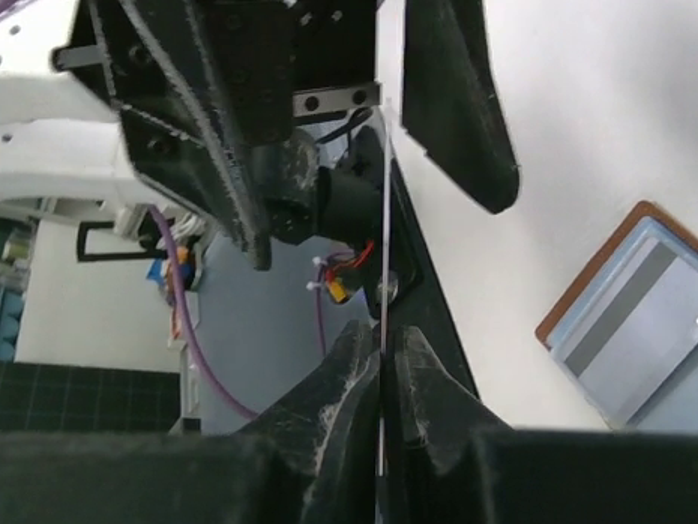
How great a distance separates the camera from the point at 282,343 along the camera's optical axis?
675 mm

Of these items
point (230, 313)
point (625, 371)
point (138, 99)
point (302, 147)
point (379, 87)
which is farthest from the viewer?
point (230, 313)

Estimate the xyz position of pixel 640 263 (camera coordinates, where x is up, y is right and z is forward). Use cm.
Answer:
(-0.1, 15.4, 29.9)

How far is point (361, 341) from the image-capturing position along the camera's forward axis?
120mm

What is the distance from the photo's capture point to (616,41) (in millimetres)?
353

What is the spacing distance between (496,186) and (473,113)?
0.024 meters

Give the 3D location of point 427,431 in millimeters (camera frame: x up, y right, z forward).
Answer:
(-22, 10, 75)

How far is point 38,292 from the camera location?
2.472m

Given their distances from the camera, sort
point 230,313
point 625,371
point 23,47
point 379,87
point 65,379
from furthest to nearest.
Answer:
1. point 65,379
2. point 230,313
3. point 23,47
4. point 625,371
5. point 379,87

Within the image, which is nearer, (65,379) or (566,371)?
(566,371)

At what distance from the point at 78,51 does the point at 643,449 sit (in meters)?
0.346

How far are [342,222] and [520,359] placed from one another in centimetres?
21.0

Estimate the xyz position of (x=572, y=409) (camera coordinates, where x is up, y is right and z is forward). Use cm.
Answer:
(-8.5, 12.9, 33.0)

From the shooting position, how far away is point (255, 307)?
0.761m

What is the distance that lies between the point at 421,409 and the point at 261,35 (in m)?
0.153

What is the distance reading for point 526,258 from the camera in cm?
38.4

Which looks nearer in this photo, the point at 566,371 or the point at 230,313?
the point at 566,371

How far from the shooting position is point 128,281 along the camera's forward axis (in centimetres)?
261.5

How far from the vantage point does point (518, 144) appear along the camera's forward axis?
0.411m

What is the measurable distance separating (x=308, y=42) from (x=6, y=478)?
20.7 cm

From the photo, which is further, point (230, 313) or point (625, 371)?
point (230, 313)

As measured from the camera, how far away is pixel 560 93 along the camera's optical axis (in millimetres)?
385

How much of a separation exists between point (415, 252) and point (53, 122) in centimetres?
29.0
